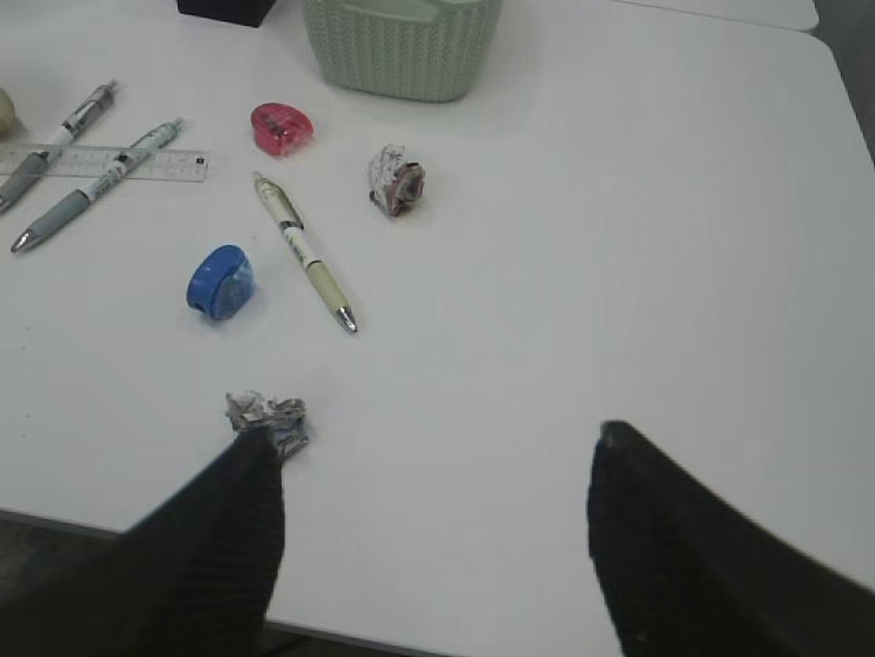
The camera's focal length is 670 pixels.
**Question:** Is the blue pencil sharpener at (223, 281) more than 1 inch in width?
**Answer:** yes

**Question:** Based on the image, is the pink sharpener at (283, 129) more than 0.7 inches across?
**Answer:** yes

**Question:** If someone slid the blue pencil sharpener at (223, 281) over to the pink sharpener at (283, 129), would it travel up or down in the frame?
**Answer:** up

